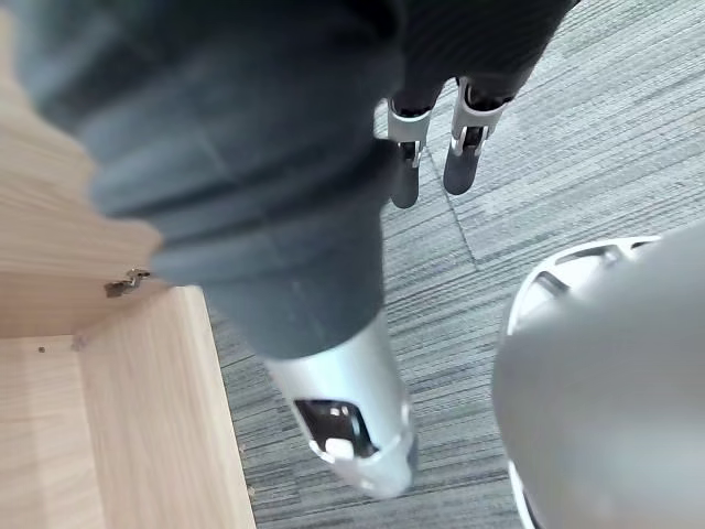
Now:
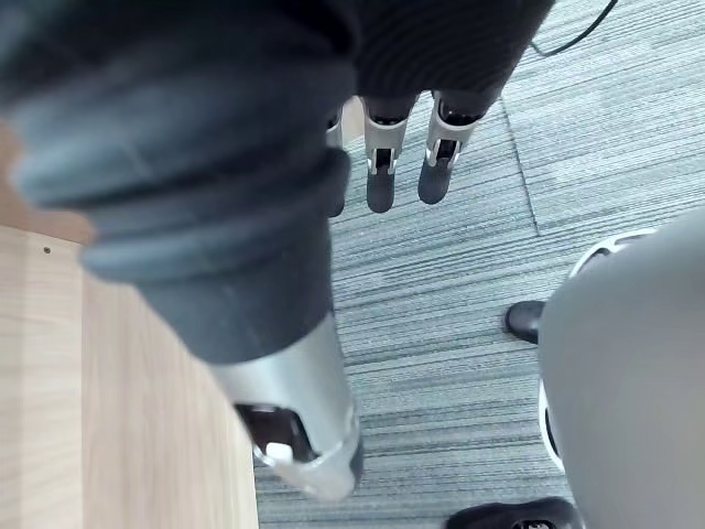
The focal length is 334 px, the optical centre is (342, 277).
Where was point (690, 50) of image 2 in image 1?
[606, 51]
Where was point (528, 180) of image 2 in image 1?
[459, 216]
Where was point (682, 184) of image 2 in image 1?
[611, 199]
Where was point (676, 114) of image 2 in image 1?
[597, 125]
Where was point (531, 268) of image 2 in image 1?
[476, 304]
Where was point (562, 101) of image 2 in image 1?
hidden
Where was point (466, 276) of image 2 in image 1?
[417, 318]
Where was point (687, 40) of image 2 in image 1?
[600, 42]
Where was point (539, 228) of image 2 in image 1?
[477, 263]
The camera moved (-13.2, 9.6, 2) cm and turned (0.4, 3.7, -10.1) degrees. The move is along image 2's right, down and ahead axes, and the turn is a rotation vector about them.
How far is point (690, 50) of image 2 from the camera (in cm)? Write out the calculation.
In image 1: (606, 51)
Lens distortion: too large to triangulate
Estimated depth ≈ 51.0 cm
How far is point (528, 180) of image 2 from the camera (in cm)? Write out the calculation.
In image 1: (459, 216)
Lens distortion: small
Without the rotation = (459, 216) rotated by (-0.4, -3.7, 10.1) degrees = (444, 239)
Parallax in x = 444 - 528 = -84 px
Pixels from centre = 444 - 342 = 102 px
Depth = (focal length * move right - pixels from centre * move ahead) / parallax = (334 * (-13.2) - 102 * 2) / (-84) = (-4408.8 - 204) / (-84) = -4612.8 / (-84) = 54.9 cm
